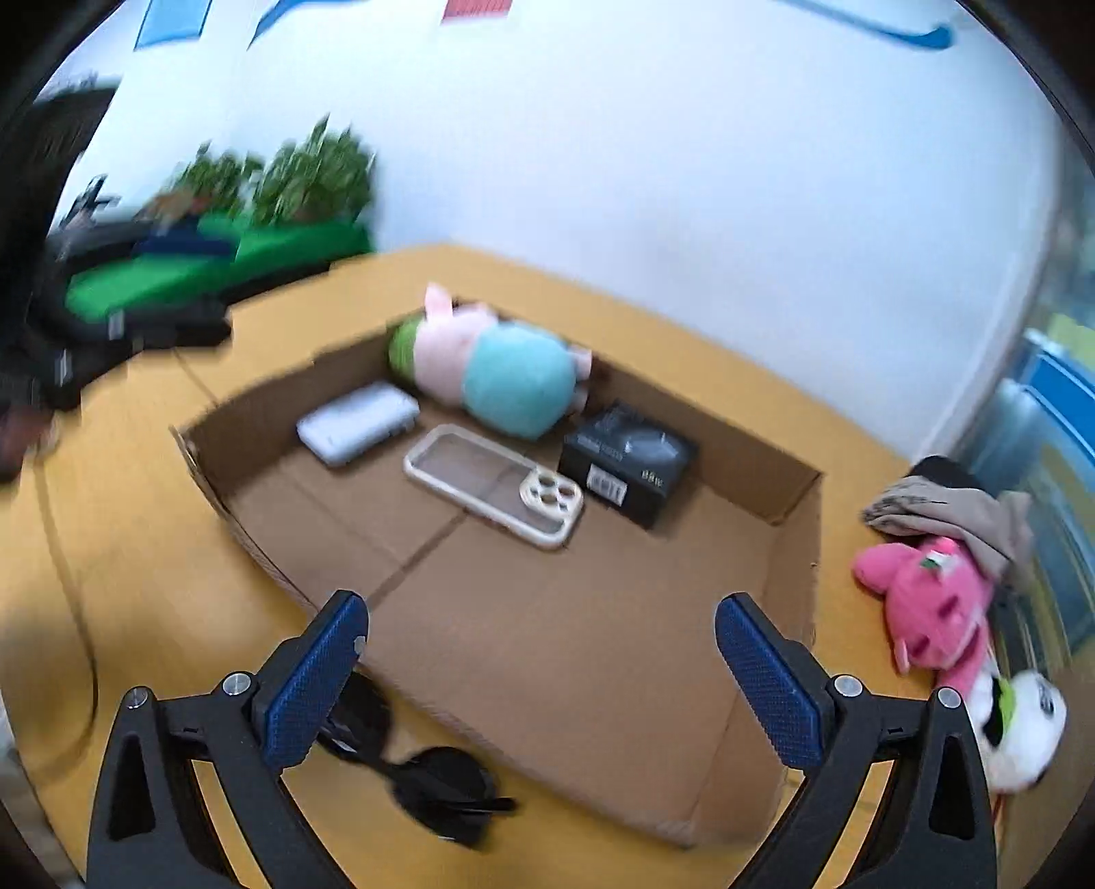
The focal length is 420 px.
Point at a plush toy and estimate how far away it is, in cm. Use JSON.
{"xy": [514, 375], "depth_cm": 35.5}
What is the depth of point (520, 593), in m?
0.285
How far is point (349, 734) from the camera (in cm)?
18.2
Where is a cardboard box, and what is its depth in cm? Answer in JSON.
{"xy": [580, 662], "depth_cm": 25.4}
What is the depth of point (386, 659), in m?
0.227
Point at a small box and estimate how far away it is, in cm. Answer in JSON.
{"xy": [629, 461], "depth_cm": 34.7}
